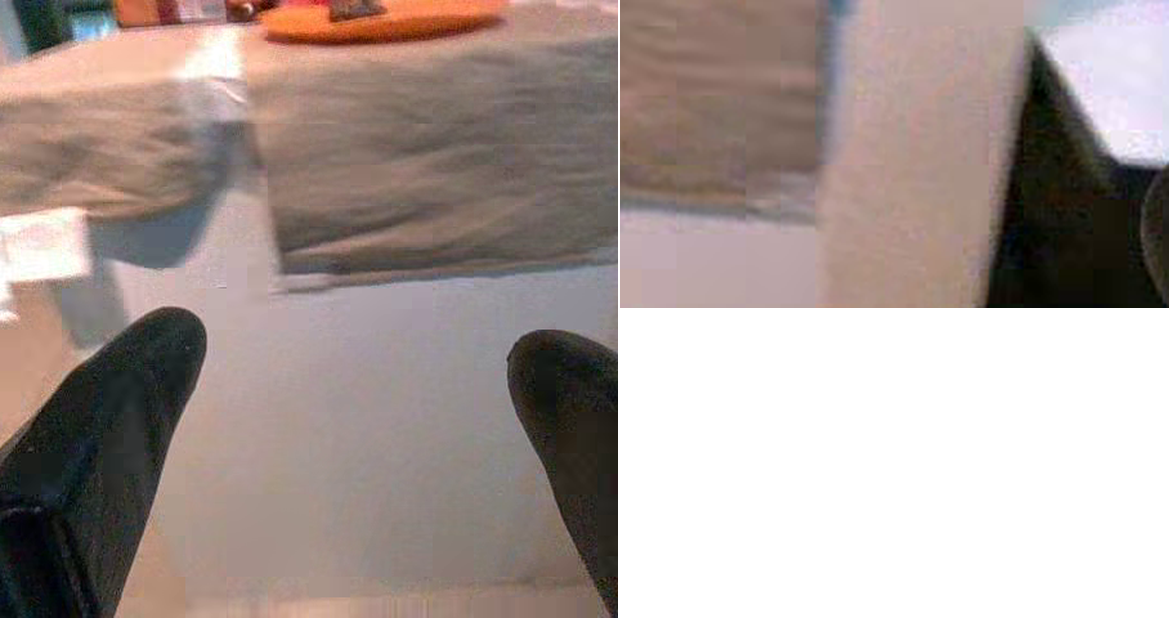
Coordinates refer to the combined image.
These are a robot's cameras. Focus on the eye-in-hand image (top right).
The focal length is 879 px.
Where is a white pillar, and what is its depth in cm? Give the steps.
Location: (935, 109)
Endpoints: (831, 114), (1014, 138)
Span in the image = sqrt((1014 - 831)^2 + (138 - 114)^2) = 185 px
Real span ≈ 9.8 cm
Depth = focal length * real span / span in the image = 879 * 9.8 / 185 = 46.6 cm
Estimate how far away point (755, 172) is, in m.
0.490
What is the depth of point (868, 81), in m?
0.459
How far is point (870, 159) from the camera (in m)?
0.478
